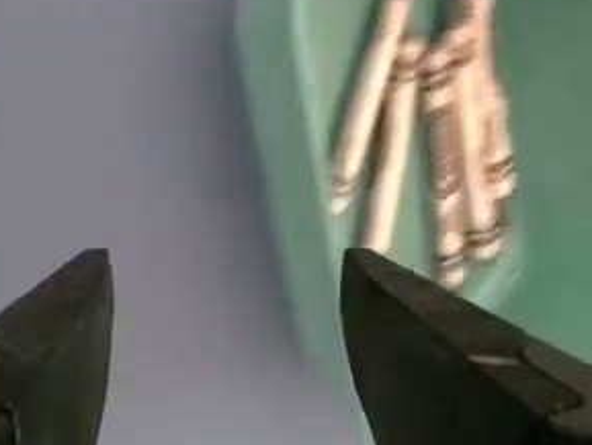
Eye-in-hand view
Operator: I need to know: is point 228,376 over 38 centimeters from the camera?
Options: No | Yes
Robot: No
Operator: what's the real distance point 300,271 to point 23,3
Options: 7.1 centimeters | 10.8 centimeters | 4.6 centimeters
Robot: 10.8 centimeters
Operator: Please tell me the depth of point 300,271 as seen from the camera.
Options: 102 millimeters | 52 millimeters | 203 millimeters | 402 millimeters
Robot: 203 millimeters
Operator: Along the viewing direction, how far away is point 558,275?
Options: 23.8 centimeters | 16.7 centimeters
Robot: 23.8 centimeters
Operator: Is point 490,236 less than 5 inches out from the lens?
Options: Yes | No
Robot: No
